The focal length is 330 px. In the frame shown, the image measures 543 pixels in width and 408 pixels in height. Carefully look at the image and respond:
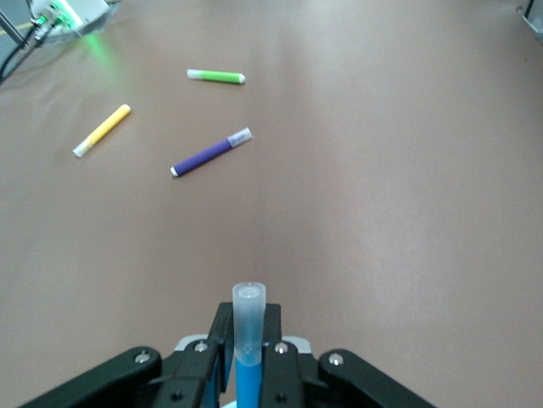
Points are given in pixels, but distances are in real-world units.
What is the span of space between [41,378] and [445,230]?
18.30 inches

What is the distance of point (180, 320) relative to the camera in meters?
0.36

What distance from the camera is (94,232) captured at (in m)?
0.47

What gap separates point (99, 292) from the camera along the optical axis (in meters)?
0.40

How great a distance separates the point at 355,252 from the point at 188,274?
19.4 cm

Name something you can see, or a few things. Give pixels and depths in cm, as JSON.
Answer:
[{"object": "blue marker", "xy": [248, 341], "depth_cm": 14.0}, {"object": "brown tabletop", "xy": [399, 195], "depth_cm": 38.1}]

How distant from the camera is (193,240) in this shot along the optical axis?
0.42 m

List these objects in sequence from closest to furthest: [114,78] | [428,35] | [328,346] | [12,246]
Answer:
[328,346] → [12,246] → [428,35] → [114,78]

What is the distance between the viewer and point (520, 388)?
0.26m

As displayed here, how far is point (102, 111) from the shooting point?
65.7cm

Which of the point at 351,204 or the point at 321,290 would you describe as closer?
the point at 321,290

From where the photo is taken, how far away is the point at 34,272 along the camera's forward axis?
450 mm

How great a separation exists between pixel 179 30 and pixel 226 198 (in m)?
0.57

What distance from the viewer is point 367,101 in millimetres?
486

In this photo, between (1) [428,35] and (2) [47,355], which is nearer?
(2) [47,355]

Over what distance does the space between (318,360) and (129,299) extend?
0.34 meters

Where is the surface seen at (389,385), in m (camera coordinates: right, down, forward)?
(0.034, 0.054, 0.097)

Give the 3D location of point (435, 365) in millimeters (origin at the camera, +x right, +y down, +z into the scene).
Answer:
(138, 136, 277)
